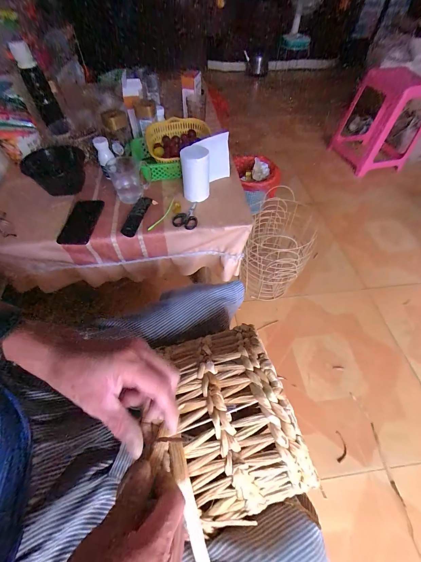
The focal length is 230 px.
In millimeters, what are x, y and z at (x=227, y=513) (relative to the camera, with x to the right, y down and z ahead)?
(19, 266, 269)

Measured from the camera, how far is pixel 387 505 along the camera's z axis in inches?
24.50

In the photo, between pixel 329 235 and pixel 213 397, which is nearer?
pixel 213 397

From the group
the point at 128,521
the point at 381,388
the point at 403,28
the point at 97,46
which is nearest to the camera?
the point at 128,521

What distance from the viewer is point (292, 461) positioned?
25.9 centimetres

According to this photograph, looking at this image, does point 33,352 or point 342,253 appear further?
point 342,253

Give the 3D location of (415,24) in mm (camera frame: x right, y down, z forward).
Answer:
(1168, -1464, 1341)

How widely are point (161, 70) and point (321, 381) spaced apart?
1271 mm

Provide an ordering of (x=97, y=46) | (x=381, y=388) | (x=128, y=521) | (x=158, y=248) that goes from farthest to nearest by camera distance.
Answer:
(x=97, y=46)
(x=381, y=388)
(x=158, y=248)
(x=128, y=521)

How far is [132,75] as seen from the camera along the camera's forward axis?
0.816 meters

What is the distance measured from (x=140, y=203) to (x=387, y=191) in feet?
4.572

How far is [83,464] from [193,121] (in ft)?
2.841

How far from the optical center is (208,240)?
642mm

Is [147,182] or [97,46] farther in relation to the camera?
[97,46]

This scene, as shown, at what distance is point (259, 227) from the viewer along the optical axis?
0.967m

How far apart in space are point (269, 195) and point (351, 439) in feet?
2.719

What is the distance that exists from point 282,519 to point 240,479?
104mm

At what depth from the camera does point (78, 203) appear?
0.666m

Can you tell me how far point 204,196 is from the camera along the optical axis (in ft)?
2.284

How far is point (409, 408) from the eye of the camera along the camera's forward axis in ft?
2.493

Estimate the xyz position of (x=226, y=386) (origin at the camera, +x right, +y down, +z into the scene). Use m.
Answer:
(0.020, 0.131, 0.292)

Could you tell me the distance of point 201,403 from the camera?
0.934 feet

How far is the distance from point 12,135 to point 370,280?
1361mm
